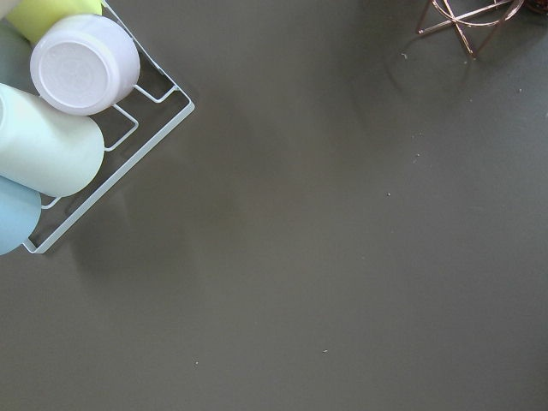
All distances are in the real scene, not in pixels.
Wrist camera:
Between point x=353, y=318 and point x=51, y=277, what's the distance? 30.8 cm.
Is the camera more than 20 cm away from point x=57, y=338? Yes.
At what distance from the camera does point x=51, y=277 appear? 41.0 cm.
Let me know the depth of point x=251, y=182. 40.5 cm.
Camera-to-point x=353, y=318 range? 37.6 cm.
Estimate the camera's range to point x=397, y=300. 37.5 cm.
Depth estimate for point x=468, y=293, please. 37.0 cm.
What depth does the camera see point x=188, y=56 at? 43.2 cm.
